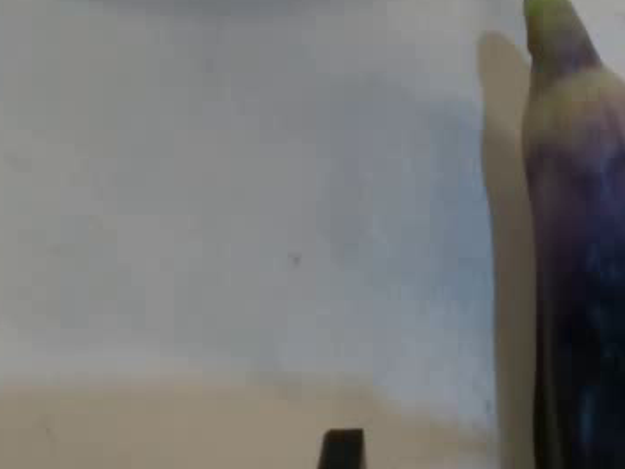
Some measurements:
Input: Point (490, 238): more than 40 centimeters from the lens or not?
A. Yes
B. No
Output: B.
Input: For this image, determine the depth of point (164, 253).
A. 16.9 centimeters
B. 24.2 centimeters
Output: B.
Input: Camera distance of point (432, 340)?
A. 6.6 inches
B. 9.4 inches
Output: B.
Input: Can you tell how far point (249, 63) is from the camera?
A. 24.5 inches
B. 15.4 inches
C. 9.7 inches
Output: C.
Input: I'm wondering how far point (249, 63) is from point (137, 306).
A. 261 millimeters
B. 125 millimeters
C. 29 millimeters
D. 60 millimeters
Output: D.
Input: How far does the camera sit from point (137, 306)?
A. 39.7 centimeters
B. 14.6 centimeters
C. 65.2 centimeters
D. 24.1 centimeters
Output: D.
